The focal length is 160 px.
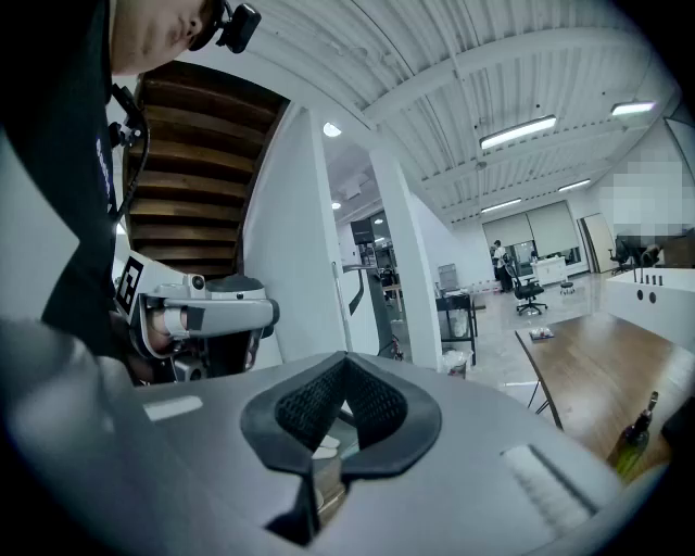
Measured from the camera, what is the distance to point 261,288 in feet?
4.11

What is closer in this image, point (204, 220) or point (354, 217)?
point (204, 220)

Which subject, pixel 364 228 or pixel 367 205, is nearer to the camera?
pixel 364 228

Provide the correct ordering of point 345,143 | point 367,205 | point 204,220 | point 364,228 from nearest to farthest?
1. point 204,220
2. point 364,228
3. point 345,143
4. point 367,205

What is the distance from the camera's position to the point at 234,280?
3.574ft

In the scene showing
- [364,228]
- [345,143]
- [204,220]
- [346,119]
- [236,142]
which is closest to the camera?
[236,142]

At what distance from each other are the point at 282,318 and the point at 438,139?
290.0 centimetres

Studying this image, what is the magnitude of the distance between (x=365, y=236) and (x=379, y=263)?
6033 mm

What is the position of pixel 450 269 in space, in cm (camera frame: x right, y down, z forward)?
(382.6, -3.6, 567.6)

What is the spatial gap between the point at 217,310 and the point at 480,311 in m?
4.80

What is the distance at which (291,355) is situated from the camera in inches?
47.93

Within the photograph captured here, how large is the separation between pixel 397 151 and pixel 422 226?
16.600 ft

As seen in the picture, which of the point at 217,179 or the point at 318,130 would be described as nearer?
the point at 318,130

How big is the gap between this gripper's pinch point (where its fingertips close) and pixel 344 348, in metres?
0.79

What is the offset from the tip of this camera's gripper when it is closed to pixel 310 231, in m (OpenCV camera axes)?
(-0.237, -0.295, 0.881)

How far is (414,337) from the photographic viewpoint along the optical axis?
55.80 inches

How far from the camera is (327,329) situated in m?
0.90

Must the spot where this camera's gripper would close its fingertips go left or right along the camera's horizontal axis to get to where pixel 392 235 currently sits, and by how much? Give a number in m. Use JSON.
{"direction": "right", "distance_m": 0.425}

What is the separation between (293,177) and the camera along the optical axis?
1.14m

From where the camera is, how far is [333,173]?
5589mm

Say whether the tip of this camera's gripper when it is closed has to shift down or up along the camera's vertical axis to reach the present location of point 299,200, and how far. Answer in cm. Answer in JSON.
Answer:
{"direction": "up", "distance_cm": 54.8}

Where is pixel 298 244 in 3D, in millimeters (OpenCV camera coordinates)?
(-348, -176, 1078)

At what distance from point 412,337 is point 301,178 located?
1.64 metres

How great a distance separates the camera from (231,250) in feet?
5.87

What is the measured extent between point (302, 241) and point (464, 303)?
1.74 metres

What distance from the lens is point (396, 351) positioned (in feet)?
4.95

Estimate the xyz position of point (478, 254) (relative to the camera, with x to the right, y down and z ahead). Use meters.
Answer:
(4.624, -0.579, 4.996)
